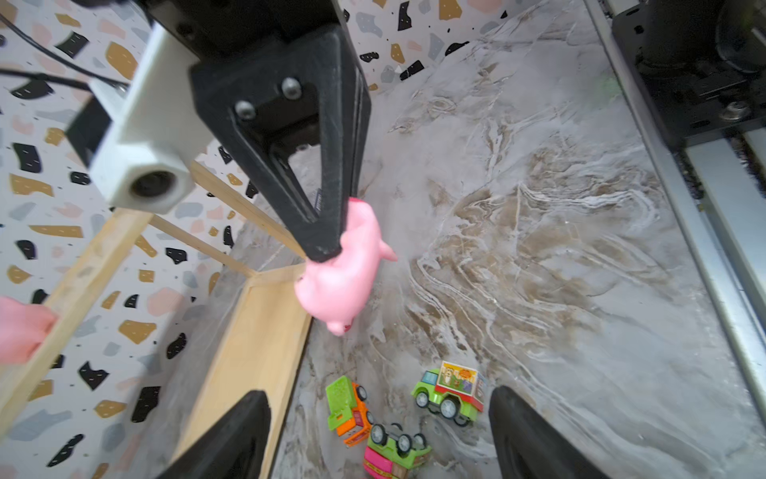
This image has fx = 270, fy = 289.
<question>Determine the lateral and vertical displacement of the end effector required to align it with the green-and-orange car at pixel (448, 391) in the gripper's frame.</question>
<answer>Move 5.2 cm right and 9.2 cm down.</answer>
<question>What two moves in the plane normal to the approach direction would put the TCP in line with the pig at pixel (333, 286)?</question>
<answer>Go 1.6 cm left and 3.3 cm up.</answer>
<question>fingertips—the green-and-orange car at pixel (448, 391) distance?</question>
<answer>Close to 12.8 cm.</answer>
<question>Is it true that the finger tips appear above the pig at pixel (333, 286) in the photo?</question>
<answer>No.</answer>
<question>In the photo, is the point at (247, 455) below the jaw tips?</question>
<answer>Yes.</answer>
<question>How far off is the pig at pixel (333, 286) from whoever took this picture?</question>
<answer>About 9.7 cm.</answer>
